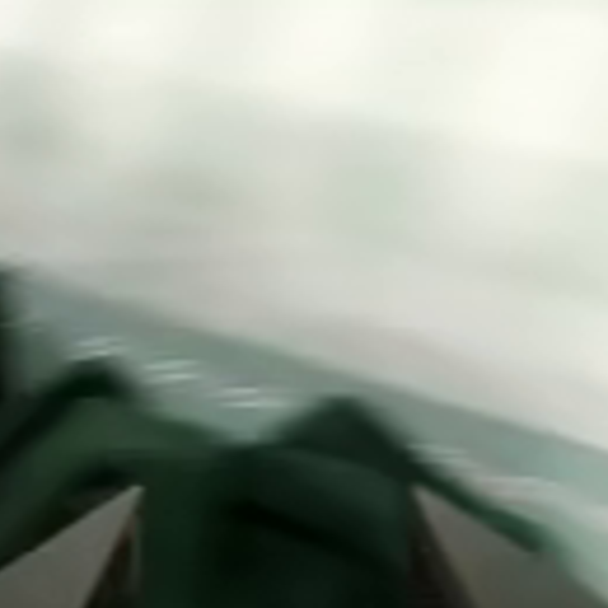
[INFO] range to the spot at pixel 2,109: 438 millimetres
[INFO] the spot at pixel 427,456 → the spot at pixel 287,180 length: 106 millimetres
[INFO] distance from camera to the spot at pixel 119,7: 407 millimetres
[INFO] estimated 3D distance, the spot at pixel 521,586 to the spot at pixel 77,137: 314 millimetres
[INFO] nearer the camera, the spot at pixel 175,100 or the spot at pixel 521,586: The spot at pixel 521,586
